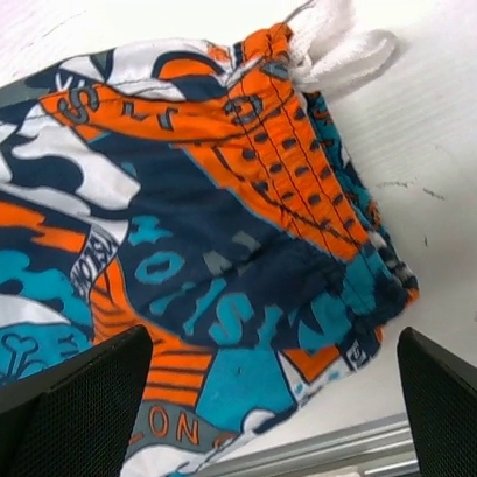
Panning which way, left or right, would bring the shorts near (158, 186) through the centre of the view before it exits?
[A] right
[B] left
[B] left
Compared with panning right, does panning the camera left carry less or more chance of the white drawstring near (331, 57) blocking the middle of the view?
[A] less
[B] more
[A] less
